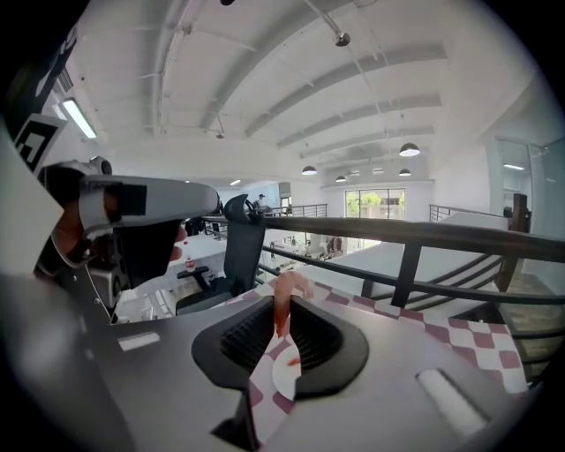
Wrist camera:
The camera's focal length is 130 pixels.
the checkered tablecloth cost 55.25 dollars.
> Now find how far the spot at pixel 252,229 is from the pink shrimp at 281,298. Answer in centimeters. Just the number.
64
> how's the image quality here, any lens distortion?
yeah, it's a wide fisheye view with dark corners and curved lines.
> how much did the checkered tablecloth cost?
55.25 dollars
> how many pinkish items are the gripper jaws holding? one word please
one
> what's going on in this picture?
a robot gripper is holding a pinkish shrimp-like item over a checkered cloth in a bright, white open room with railings.
